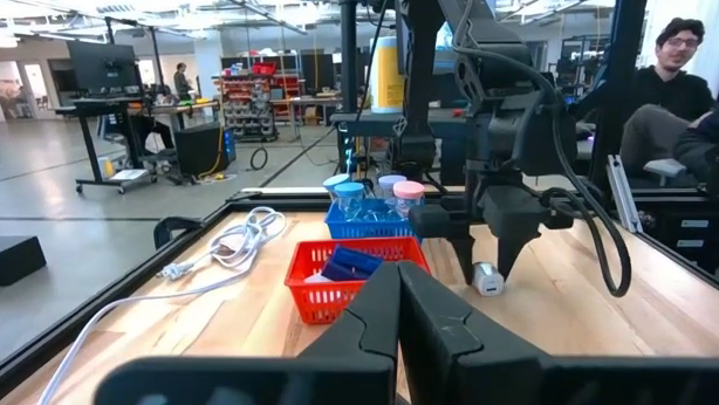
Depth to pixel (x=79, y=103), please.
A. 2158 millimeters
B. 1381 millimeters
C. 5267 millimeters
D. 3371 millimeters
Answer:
D
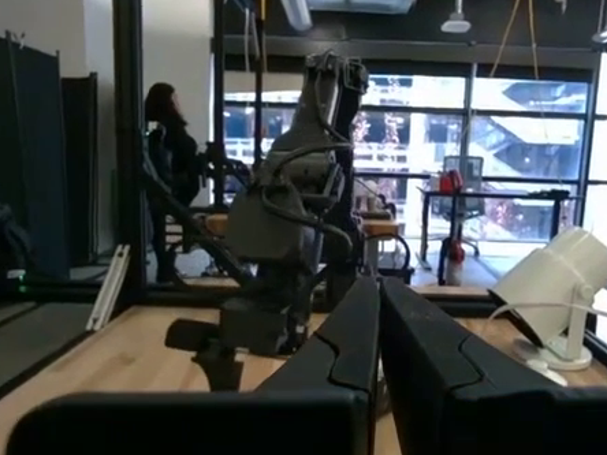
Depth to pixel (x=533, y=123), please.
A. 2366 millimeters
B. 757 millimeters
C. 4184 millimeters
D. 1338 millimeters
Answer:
C
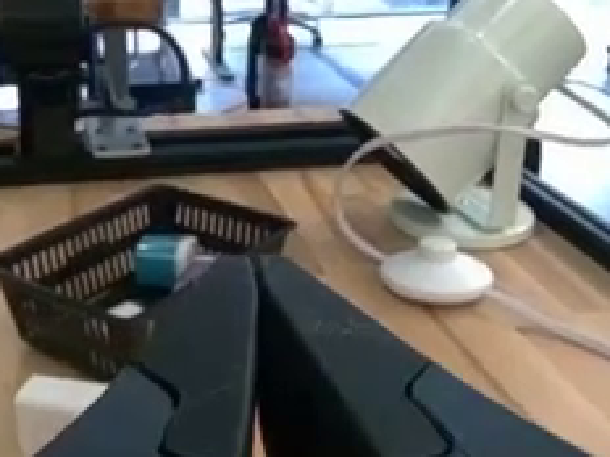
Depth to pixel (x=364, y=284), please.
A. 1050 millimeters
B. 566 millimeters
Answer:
B
